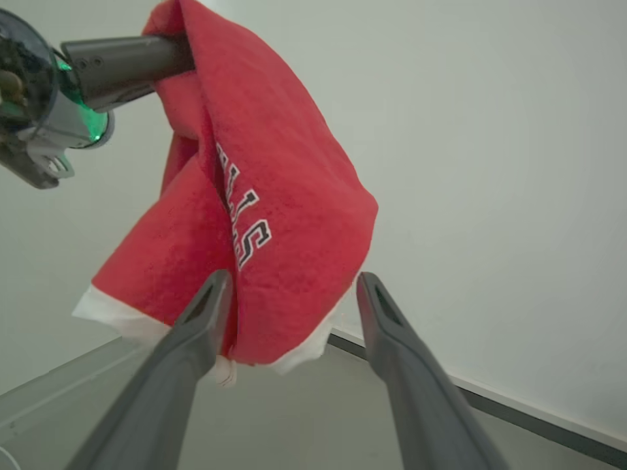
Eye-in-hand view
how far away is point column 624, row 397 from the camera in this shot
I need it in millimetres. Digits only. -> 539
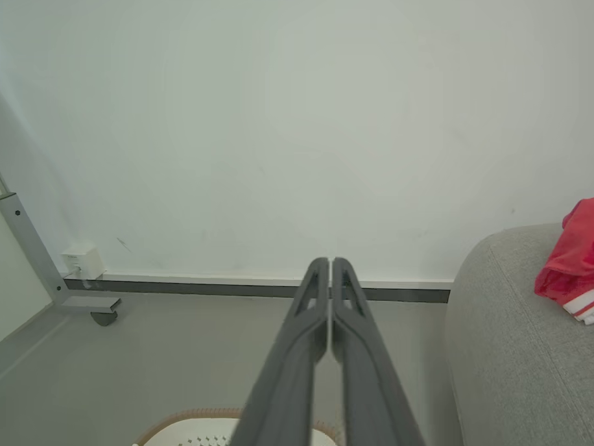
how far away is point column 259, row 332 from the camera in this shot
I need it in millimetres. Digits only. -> 783
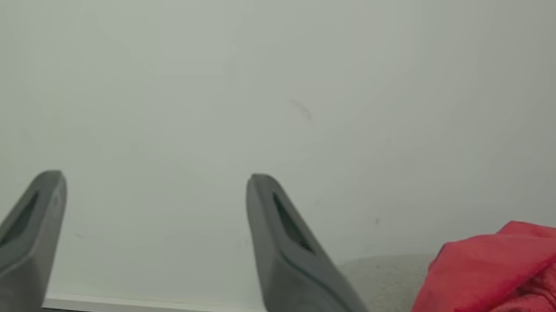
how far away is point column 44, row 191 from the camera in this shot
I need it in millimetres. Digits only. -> 88
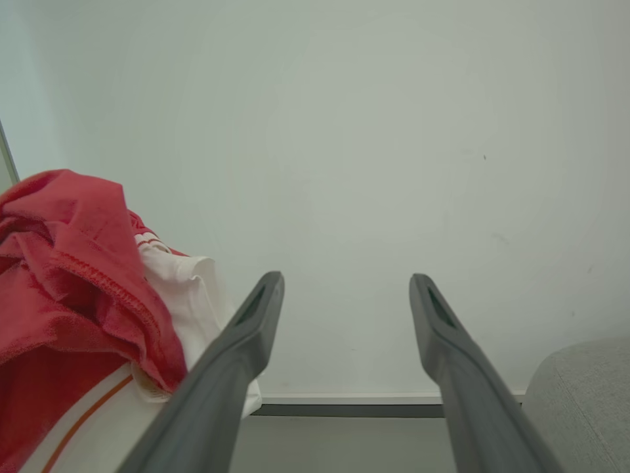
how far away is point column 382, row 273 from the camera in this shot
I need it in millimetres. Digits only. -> 681
